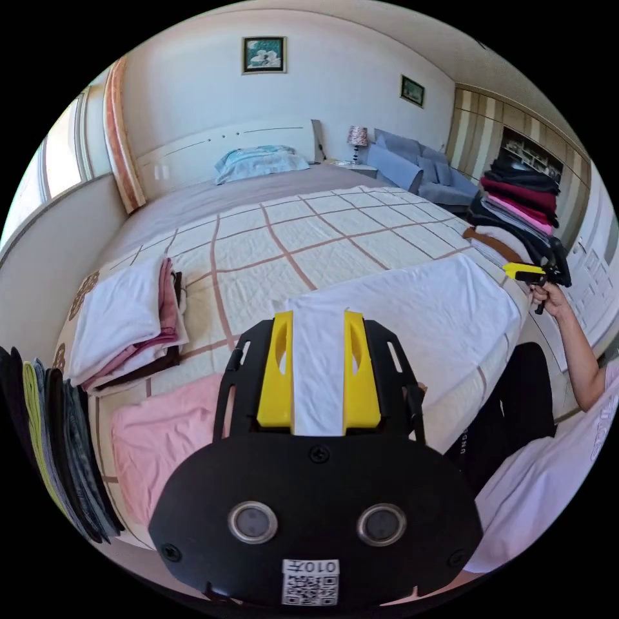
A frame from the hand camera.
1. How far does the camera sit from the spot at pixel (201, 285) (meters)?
0.408m.
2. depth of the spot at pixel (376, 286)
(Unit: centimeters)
39.2cm.
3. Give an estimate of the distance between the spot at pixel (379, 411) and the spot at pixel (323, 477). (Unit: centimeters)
3.5cm.
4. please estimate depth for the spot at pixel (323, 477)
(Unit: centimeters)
4.0cm.
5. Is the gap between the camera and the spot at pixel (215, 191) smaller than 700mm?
No.
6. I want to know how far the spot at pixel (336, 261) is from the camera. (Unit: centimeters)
45.9cm.
